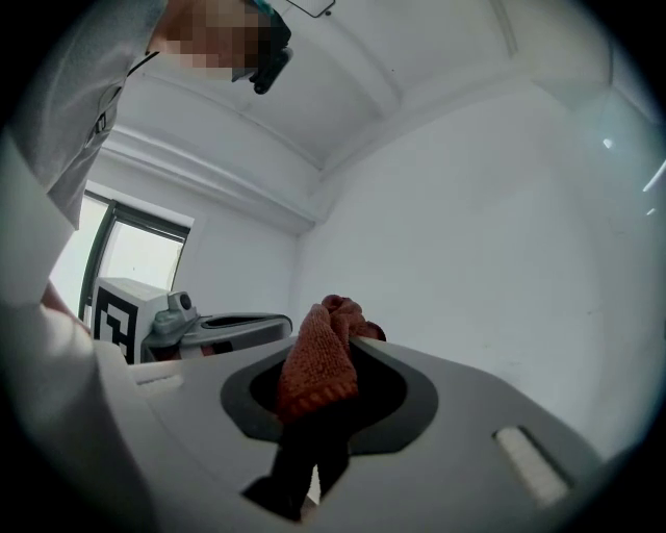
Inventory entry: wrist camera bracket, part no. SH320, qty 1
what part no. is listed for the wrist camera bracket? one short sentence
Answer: The part number is SH320.
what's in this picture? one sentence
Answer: A low wide-angle view from a gripper with a reddish-brown knitted item at its tips, a person with a blurred face at upper left, another device with a black-and-white marker, and a window in a white room.
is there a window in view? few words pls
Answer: Yes, on the left.
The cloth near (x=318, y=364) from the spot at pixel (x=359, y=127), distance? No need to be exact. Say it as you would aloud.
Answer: Eight feet
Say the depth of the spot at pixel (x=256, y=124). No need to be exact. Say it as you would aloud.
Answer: Five feet
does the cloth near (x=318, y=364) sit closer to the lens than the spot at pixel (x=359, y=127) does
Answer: Yes
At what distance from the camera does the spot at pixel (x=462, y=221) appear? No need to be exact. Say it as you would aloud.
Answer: Two feet
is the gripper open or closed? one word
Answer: Closed
